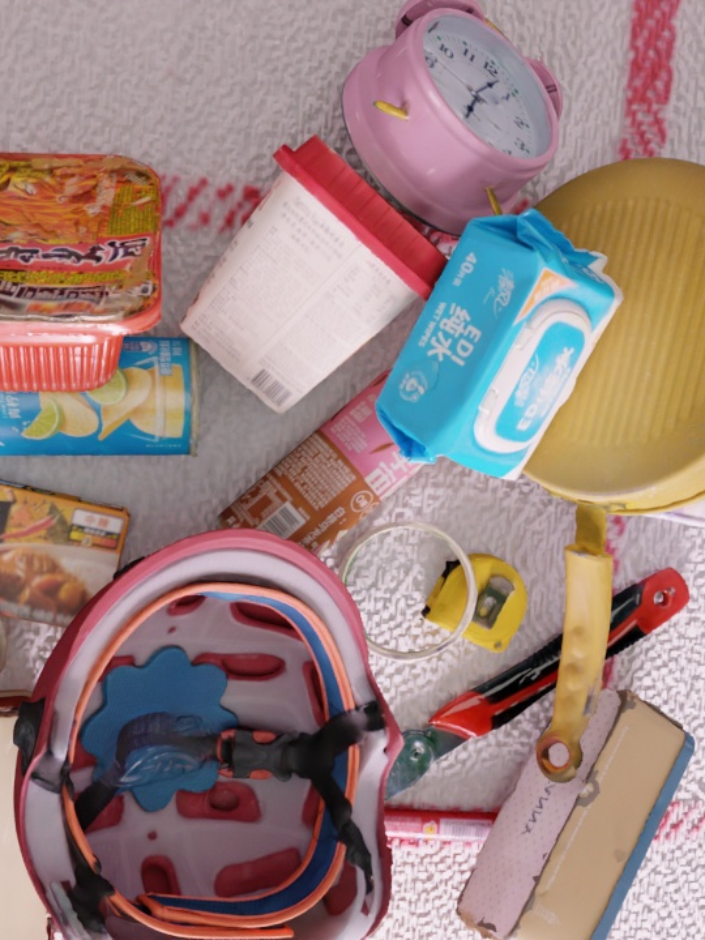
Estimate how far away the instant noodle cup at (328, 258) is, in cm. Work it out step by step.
Opposite edges: (380, 194), (219, 364)
Real size ≈ 13.0 cm
Size in the image = √((380 - 219)² + (364 - 194)²) = 234 px
Focal length ≈ 1200 px
Depth = focal length × real size / size in the image = 1200 × 13.0 / 234 = 66.7 cm
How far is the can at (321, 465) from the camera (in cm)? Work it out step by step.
Opposite edges: (219, 518), (386, 374)
Real size ≈ 13.0 cm
Size in the image = √((386 - 219)² + (518 - 374)²) = 221 px
Depth = focal length × real size / size in the image = 1200 × 13.0 / 221 = 70.6 cm
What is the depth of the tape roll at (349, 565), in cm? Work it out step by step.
Opposite edges: (409, 521), (409, 661)
Real size ≈ 8.6 cm
Size in the image = 661 - 521 = 140 px
Depth = focal length × real size / size in the image = 1200 × 8.6 / 140 = 73.7 cm
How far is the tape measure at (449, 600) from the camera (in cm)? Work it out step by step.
Opposite edges: (438, 578), (522, 621)
Real size ≈ 5.9 cm
Size in the image = √((522 - 438)² + (621 - 578)²) = 94 px
Depth = focal length × real size / size in the image = 1200 × 5.9 / 94 = 75.3 cm
